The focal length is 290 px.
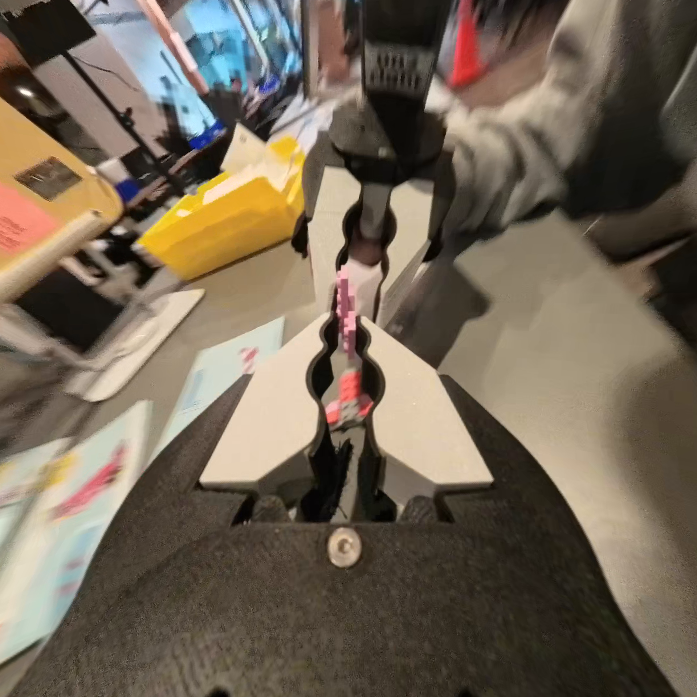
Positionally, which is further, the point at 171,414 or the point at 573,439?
the point at 171,414

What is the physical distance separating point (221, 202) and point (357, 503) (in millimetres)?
472

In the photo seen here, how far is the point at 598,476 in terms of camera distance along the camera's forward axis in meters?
0.14

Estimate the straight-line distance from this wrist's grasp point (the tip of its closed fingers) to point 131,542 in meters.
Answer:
0.12

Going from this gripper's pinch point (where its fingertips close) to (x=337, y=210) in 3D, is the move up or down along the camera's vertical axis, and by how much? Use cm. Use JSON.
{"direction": "up", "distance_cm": 6.7}

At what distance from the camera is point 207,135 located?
3.13 m

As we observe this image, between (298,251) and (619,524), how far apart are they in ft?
1.39

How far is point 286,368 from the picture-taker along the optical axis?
0.10m

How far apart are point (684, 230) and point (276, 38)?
22.998 feet

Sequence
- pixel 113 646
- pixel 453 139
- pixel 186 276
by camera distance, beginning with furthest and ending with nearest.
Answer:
pixel 186 276 → pixel 453 139 → pixel 113 646

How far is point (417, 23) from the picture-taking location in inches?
5.66

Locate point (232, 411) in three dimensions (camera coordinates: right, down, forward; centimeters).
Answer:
(-3.2, 1.8, 8.1)

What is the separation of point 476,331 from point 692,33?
23.5 cm

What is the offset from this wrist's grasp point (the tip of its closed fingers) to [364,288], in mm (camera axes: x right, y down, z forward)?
(17, -50, 163)

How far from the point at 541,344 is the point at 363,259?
0.474 feet

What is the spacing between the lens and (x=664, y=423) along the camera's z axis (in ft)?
0.47

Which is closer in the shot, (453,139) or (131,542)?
(131,542)

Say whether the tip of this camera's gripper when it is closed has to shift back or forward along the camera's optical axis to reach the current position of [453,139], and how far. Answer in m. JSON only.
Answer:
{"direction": "forward", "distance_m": 0.116}

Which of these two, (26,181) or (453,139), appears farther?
(26,181)

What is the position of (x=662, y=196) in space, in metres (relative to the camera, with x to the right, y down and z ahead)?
(0.309, -0.149, 0.287)

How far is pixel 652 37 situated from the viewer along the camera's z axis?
20.7cm

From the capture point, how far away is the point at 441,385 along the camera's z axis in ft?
0.30

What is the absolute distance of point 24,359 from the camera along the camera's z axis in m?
3.13

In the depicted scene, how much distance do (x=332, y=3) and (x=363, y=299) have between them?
6.922ft

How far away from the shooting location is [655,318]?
175 mm

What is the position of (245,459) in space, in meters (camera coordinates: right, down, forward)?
(-0.024, 0.026, 0.069)

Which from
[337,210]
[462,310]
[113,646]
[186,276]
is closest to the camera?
[113,646]
